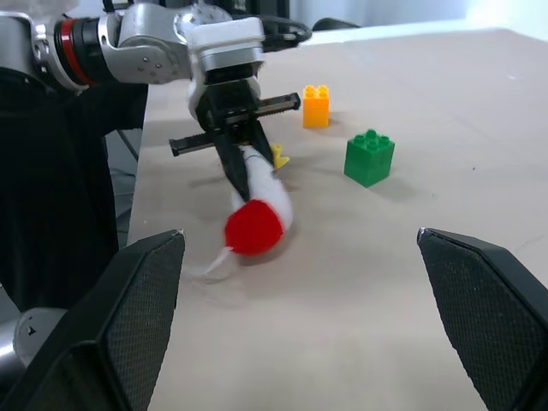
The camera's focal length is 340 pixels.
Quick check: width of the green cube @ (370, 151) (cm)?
4.1 centimetres
